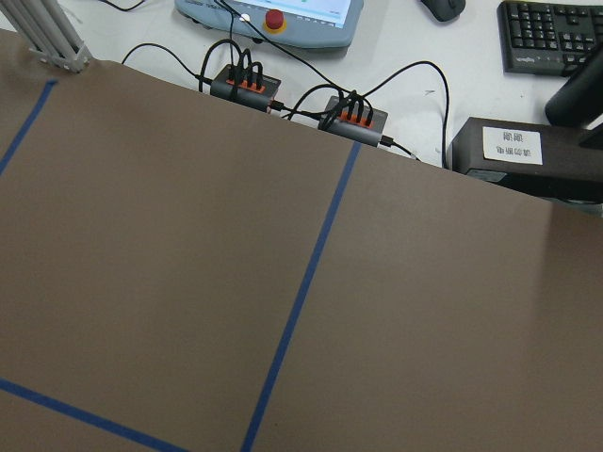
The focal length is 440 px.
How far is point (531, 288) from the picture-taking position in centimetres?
50.0

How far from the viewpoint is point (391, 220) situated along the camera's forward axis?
520mm

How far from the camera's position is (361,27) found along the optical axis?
0.730 metres

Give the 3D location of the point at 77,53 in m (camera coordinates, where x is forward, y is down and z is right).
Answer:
(0.549, -0.217, -0.284)

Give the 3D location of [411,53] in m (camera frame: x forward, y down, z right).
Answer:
(0.718, -0.283, 0.179)

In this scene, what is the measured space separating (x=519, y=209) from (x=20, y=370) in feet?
1.942

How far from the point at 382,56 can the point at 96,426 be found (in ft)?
2.135

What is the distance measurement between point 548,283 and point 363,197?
0.235m

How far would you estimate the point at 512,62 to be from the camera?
70.2cm

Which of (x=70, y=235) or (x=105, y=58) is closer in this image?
(x=70, y=235)

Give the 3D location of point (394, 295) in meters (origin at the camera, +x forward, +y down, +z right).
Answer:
(0.493, 0.080, 0.104)

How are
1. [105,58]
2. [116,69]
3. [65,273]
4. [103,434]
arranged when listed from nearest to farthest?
[103,434] < [65,273] < [116,69] < [105,58]

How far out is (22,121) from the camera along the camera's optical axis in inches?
21.57

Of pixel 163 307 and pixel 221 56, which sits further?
pixel 221 56

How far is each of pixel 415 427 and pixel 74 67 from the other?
0.592m

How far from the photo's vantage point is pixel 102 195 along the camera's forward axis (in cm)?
52.1

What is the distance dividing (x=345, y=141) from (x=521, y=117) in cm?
32.9

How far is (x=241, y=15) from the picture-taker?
2.272ft

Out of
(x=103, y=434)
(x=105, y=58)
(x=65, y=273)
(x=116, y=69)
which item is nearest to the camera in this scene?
(x=103, y=434)

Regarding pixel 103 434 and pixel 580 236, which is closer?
pixel 103 434

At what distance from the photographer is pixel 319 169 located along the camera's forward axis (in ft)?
1.766

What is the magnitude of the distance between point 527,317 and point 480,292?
0.189 feet

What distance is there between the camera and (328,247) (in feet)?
1.670
